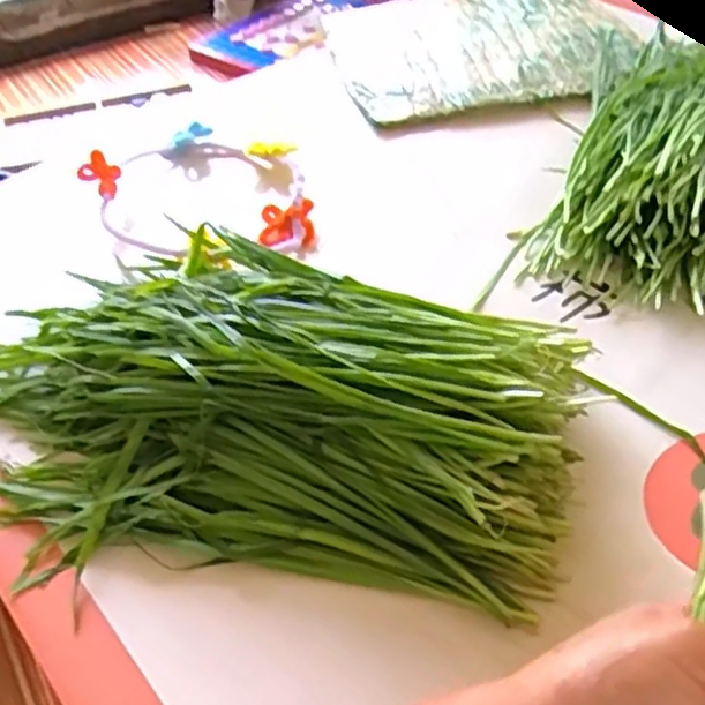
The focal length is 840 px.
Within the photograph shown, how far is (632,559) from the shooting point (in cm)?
40.8

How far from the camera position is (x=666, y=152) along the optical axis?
56.2 cm

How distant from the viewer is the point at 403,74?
770 millimetres

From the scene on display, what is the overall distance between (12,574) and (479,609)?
0.232 meters

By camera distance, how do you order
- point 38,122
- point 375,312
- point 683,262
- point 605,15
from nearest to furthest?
point 375,312 → point 683,262 → point 605,15 → point 38,122

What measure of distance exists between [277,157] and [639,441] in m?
0.376

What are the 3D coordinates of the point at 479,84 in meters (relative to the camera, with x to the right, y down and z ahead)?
(0.112, -0.235, 0.747)

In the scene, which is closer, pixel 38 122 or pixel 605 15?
pixel 605 15

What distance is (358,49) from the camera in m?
0.807

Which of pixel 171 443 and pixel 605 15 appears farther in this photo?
pixel 605 15

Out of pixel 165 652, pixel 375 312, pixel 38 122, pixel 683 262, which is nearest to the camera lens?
pixel 165 652

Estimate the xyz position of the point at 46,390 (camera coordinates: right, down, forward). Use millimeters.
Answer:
(-179, 22, 495)

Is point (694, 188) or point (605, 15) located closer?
point (694, 188)

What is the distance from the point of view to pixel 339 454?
0.419m

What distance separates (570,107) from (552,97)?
2.0 centimetres

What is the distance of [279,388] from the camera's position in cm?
42.1

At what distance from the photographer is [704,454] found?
0.441 m

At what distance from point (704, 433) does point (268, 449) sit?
23.3cm

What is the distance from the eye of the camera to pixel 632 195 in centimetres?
55.3

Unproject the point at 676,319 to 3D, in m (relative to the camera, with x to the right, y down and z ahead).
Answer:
(0.200, -0.021, 0.517)

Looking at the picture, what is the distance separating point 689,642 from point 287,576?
0.192m

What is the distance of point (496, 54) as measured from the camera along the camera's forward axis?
2.569ft

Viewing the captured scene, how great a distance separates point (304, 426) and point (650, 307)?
24.2 centimetres
